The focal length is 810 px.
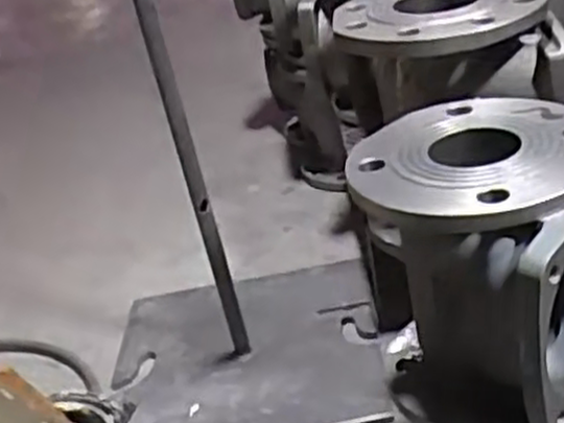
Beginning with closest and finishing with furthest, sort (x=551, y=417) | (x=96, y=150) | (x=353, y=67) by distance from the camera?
(x=551, y=417)
(x=353, y=67)
(x=96, y=150)

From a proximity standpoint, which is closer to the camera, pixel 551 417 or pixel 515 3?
pixel 551 417

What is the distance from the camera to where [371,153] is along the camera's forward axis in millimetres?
576

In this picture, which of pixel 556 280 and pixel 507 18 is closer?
pixel 556 280

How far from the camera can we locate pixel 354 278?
3.725 ft

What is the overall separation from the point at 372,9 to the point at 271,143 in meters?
0.92

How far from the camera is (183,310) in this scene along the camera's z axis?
44.80 inches

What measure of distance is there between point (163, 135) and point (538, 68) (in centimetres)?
109.2

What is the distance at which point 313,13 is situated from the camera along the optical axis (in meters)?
1.04

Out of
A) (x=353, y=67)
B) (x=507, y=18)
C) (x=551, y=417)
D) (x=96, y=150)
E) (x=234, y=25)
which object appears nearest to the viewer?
(x=551, y=417)

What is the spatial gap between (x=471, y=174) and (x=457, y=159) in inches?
1.05

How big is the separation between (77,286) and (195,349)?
416 mm

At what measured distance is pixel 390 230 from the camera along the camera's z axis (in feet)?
2.53

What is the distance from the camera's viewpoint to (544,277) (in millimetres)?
451

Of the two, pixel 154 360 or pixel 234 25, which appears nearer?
pixel 154 360

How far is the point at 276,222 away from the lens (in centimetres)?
138.3

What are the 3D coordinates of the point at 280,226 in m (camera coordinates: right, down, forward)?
(-0.001, 0.024, 1.369)

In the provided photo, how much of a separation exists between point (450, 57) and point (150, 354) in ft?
2.06

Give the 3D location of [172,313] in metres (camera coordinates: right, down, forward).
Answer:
(-0.148, 0.141, 1.146)

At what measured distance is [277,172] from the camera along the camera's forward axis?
5.056 feet

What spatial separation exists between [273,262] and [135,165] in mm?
535

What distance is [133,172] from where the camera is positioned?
1682 mm

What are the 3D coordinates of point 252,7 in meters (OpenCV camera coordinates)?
(-0.050, -0.358, 1.452)
